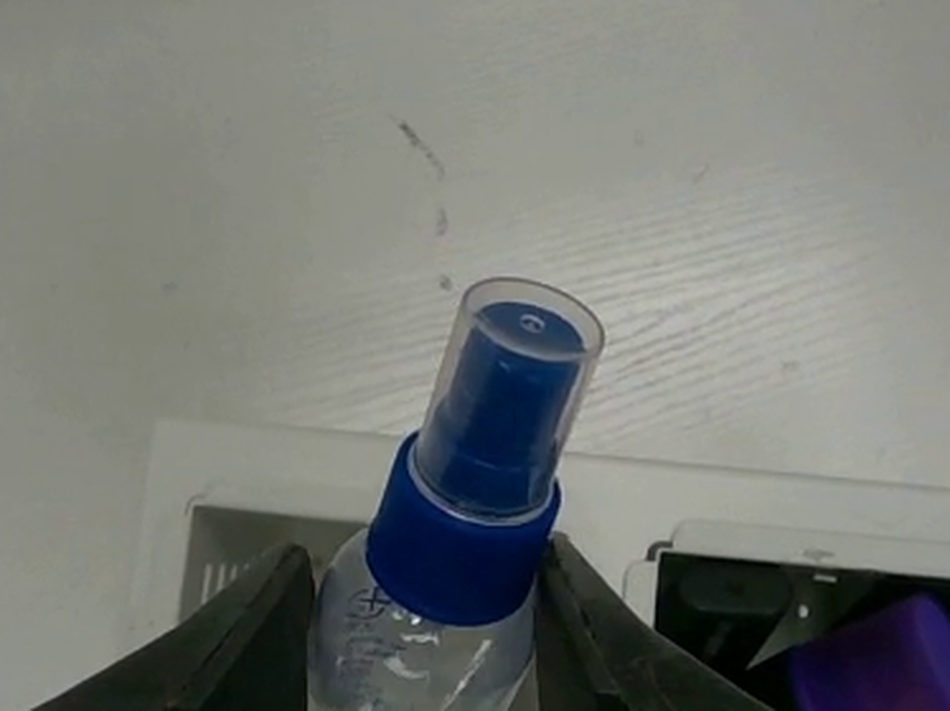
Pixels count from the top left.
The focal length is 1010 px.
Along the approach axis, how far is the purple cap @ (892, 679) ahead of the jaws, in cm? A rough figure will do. 1 cm
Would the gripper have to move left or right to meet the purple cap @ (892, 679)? right
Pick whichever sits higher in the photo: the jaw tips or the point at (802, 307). the point at (802, 307)
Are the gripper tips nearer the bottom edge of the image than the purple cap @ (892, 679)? no
